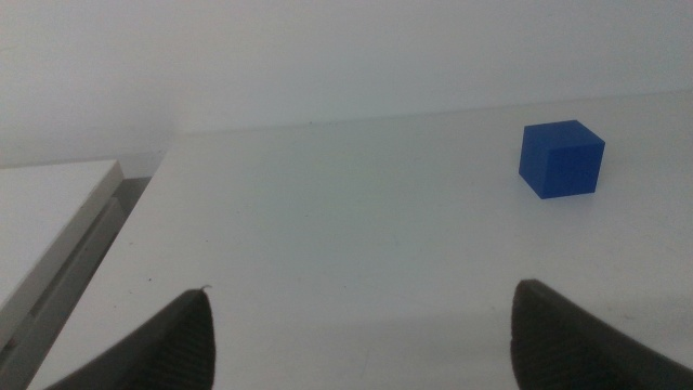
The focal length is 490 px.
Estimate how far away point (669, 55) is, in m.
0.590
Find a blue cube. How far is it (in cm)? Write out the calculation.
Location: (561, 146)
Opposite edges: (557, 123), (566, 195)
Size in pixels = sqrt((566 - 557)^2 + (195 - 123)^2) = 73 px
Actual size: about 6.5 cm
Depth = focal length * actual size / size in pixels = 490 * 6.5 / 73 = 43.6 cm
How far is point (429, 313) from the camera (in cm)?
33.3
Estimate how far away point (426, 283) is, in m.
0.357
